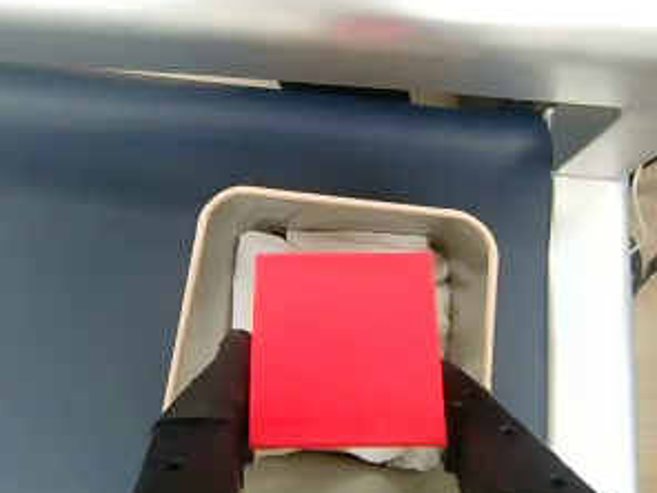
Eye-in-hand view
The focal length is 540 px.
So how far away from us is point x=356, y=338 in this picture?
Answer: 0.114 m
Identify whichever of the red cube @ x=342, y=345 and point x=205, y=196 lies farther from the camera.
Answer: point x=205, y=196
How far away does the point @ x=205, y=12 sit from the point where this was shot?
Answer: 0.135 m
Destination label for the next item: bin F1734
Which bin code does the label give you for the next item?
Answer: The label gives bin code F1734.
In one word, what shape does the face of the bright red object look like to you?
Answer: Square
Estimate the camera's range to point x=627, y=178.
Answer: 0.219 m
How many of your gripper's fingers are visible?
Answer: Two fingers
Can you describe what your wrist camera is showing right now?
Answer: My dark gripper fingers are on either side of a bright red block, above a beige container with whitish material inside. The container sits on a dark blue surface, with a pale, shiny frame along the top and right of the view.
